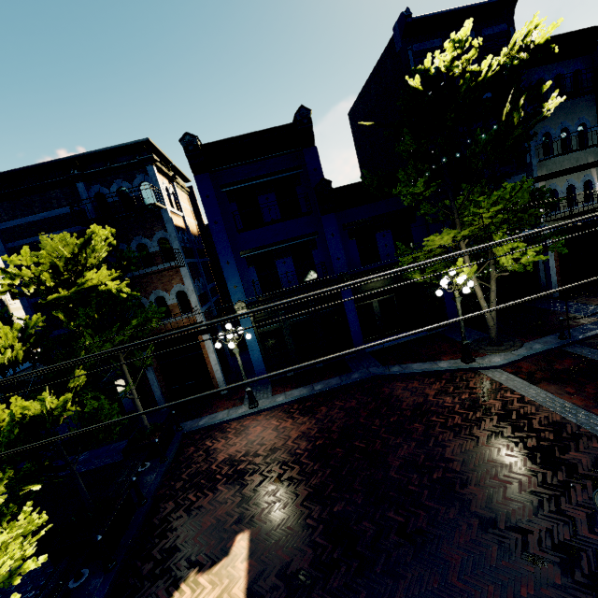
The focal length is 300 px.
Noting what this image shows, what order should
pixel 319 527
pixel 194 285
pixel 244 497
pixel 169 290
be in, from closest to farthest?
pixel 319 527 < pixel 244 497 < pixel 169 290 < pixel 194 285

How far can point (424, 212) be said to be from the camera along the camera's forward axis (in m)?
12.2

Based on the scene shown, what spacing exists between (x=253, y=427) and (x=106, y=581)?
18.1 feet

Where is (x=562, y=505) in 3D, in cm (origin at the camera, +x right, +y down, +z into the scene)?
(506, 398, 575)

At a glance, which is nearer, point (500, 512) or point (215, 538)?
point (500, 512)

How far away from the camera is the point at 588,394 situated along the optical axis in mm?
8398

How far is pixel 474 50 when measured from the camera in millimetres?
9484

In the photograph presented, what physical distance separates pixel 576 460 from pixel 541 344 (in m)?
6.03

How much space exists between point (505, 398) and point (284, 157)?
1251cm

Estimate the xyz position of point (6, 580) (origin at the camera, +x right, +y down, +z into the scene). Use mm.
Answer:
(-4301, 4137, 4391)

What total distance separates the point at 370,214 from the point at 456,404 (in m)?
8.93

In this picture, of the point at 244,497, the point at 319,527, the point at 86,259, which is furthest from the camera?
the point at 86,259

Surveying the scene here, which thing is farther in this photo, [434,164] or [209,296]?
[209,296]

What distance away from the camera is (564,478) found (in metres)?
6.25

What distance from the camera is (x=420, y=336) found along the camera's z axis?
15211mm

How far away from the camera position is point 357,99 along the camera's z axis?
19.7 meters

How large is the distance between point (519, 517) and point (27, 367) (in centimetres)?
2124

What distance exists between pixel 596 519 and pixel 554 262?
13964mm

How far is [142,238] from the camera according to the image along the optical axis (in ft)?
44.1

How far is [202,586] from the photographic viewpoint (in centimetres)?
605

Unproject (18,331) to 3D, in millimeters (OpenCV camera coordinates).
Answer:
(-6720, 772, 7156)

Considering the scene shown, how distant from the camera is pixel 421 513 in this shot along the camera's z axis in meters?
6.33

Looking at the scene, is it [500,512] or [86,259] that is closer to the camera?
[500,512]
